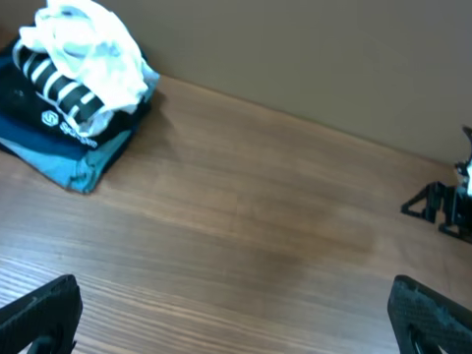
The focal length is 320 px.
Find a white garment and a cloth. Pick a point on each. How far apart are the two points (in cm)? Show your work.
White garment: at (78, 32), depth ~ 47.8 cm
Cloth: at (6, 93), depth ~ 49.8 cm
Difference across the image ~ 15.1 cm
Depth difference = 49.8 - 47.8 = 2.0 cm
Straight-line distance = sqrt(difference across the image**2 + depth difference**2) = sqrt(15.1**2 + 2.0**2) = 15.2 cm
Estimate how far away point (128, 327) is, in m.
0.46
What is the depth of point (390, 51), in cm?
64.7
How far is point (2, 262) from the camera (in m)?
0.46
